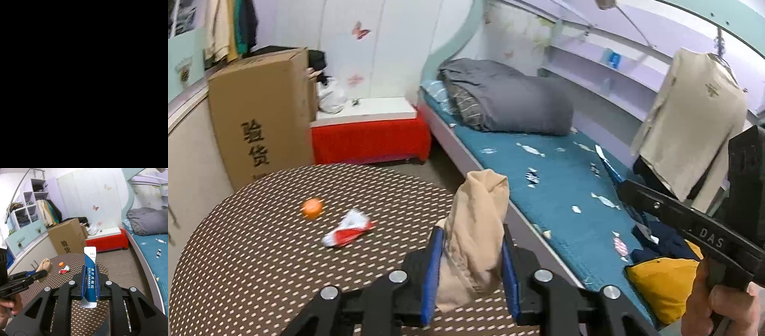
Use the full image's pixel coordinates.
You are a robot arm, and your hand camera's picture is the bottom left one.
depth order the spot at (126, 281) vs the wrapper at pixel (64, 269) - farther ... spot at (126, 281)
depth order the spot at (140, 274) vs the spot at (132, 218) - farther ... spot at (132, 218)
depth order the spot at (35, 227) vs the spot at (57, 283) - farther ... spot at (35, 227)
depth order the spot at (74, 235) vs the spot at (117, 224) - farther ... spot at (117, 224)
